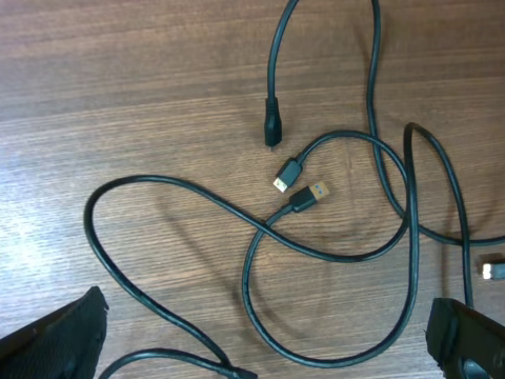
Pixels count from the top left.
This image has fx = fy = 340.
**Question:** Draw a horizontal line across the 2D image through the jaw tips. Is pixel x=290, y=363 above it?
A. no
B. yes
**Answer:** A

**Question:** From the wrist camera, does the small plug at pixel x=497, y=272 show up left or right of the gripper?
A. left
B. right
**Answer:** B

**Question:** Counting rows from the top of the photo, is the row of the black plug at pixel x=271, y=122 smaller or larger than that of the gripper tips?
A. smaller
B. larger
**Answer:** A

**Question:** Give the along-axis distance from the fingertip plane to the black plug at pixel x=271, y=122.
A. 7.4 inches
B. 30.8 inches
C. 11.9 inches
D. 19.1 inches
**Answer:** A

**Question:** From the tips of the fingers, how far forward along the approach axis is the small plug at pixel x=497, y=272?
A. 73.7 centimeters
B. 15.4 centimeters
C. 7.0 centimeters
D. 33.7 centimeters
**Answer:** B

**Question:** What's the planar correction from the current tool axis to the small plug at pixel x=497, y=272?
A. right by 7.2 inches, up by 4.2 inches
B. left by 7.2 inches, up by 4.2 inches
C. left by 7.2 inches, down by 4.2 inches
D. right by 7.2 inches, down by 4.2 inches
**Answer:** D

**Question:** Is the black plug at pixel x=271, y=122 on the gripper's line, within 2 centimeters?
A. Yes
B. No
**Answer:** A

